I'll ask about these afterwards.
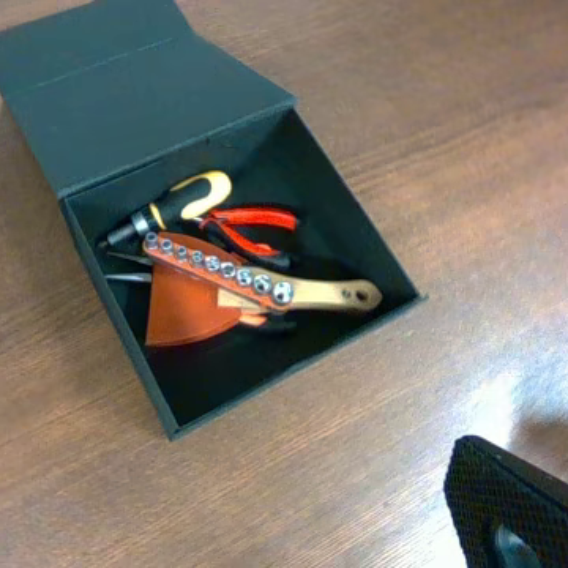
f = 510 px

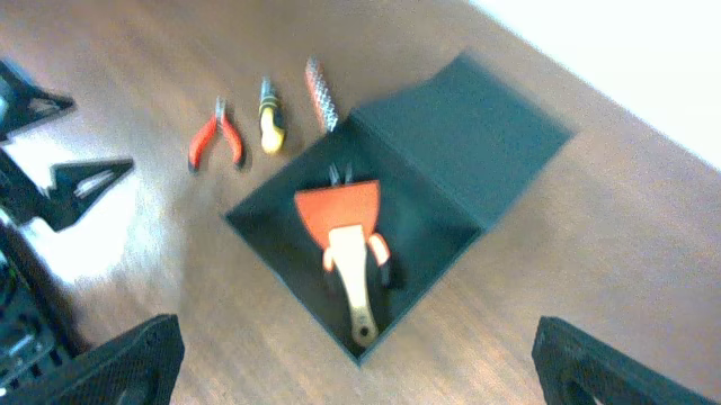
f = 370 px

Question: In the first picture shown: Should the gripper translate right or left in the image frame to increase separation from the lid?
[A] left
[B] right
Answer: B

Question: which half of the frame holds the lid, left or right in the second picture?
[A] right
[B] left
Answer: A

